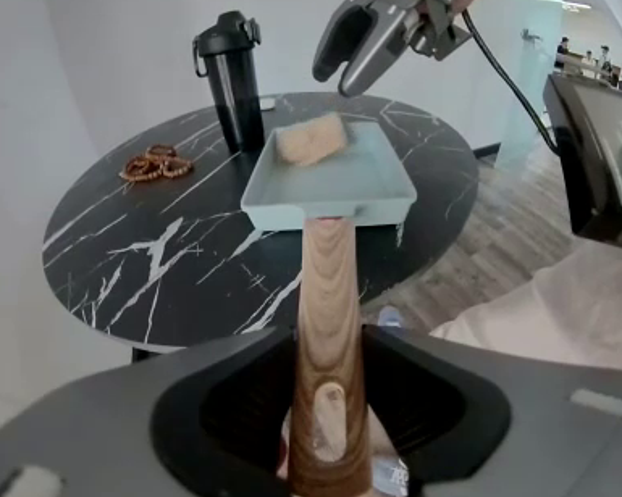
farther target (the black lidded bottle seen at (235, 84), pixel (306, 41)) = pixel (306, 41)
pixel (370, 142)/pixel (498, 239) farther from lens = pixel (498, 239)
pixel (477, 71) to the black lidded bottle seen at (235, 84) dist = 153.6 centimetres
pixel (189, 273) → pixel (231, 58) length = 29.7 centimetres
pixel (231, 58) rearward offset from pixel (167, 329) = 9.9 centimetres
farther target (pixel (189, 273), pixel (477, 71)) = pixel (477, 71)
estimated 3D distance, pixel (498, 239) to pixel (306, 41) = 129.6 centimetres
